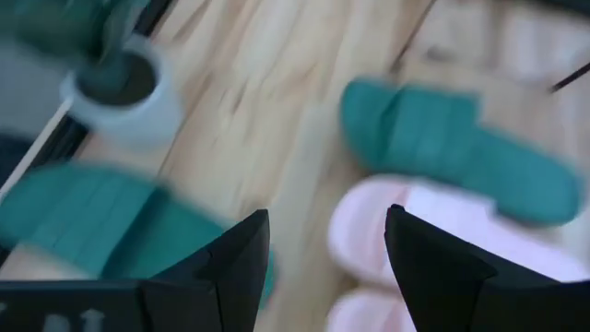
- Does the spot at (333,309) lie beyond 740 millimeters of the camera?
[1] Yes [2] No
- 2
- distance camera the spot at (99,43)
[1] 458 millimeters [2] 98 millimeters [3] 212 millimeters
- 3
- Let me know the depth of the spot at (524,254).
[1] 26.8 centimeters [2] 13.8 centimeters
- 1
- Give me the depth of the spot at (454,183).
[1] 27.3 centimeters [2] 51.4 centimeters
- 1
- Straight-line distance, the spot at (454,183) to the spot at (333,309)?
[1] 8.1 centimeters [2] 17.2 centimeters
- 2
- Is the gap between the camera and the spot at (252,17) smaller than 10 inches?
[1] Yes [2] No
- 2
